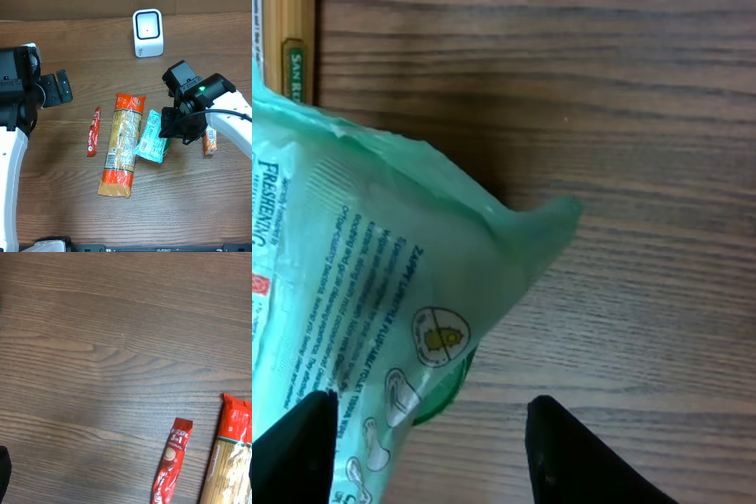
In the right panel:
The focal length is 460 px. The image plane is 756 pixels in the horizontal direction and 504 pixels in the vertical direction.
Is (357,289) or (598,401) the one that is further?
(598,401)

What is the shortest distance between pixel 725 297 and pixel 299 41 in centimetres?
19.1

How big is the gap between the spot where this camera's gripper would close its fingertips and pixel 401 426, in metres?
0.009

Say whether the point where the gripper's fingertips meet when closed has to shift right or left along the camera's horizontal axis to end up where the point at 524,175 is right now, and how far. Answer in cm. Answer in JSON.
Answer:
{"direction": "right", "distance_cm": 2.2}

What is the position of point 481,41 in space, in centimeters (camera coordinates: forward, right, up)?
(16.7, -0.9, 7.7)

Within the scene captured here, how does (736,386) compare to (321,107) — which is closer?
(321,107)

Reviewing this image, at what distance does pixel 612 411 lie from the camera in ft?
0.73

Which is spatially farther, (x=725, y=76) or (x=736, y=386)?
(x=736, y=386)

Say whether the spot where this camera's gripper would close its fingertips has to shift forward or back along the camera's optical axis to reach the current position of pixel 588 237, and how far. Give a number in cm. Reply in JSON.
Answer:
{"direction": "forward", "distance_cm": 9.7}

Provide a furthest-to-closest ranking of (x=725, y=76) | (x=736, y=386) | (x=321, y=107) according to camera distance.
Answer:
(x=736, y=386)
(x=321, y=107)
(x=725, y=76)

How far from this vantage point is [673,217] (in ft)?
0.60

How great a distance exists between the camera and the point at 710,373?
0.681 ft

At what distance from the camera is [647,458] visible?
230mm

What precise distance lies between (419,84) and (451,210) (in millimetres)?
112

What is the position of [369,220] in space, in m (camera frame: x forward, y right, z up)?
(0.079, -0.024, 0.006)

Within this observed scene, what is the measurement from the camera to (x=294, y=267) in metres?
0.09

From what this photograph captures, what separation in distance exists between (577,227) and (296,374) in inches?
4.96

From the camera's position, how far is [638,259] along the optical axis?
19.2 centimetres

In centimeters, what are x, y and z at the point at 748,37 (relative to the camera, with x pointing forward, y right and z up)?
(15.8, 7.7, 6.9)

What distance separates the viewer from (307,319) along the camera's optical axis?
90mm

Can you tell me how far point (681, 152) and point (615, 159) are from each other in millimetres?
22

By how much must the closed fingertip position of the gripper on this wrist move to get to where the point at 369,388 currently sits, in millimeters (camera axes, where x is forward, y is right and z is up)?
(-2, -13, 6)

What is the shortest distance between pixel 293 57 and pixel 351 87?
26 millimetres

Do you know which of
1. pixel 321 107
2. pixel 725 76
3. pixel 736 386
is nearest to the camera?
pixel 725 76

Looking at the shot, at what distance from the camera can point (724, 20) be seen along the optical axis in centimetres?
15.7

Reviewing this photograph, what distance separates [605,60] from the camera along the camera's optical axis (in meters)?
0.17
